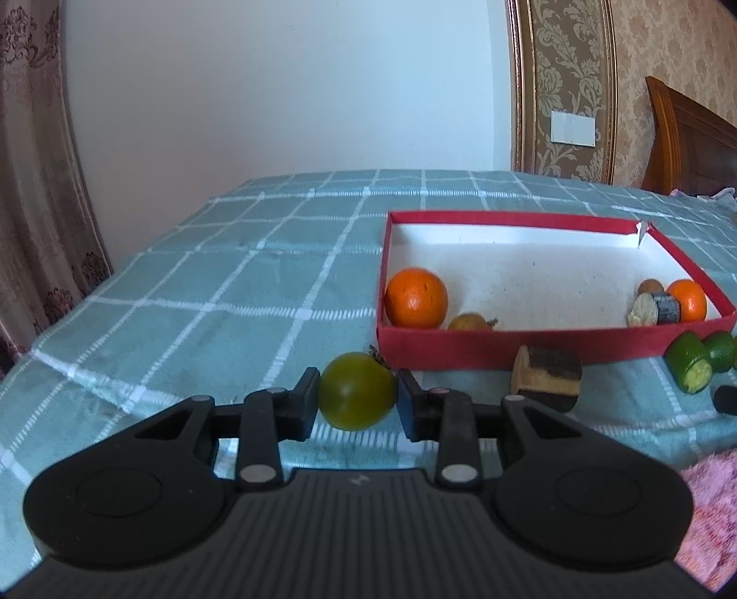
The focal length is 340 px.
Estimate the camera's range to the surface at (515,258). Answer in centimetres.
about 30.2 centimeters
How far does the surface at (355,498) lie from the point of view of this shot? Answer in centimetres.
about 5.4 centimeters
What's the straight distance from the surface at (153,245) over to the surface at (334,55)? Answer in centimetres.
about 62.4 centimeters
How long would a straight line from the surface at (251,205) to the surface at (355,498) be? Answer in centimetres.
about 52.2 centimeters
Please compute the straight-line distance between the surface at (515,258) and the surface at (165,205). Answer in centimetres.
about 88.4 centimeters
What's the distance from my viewpoint to the surface at (165,205)? Answer in centimetres.
about 82.3 centimeters
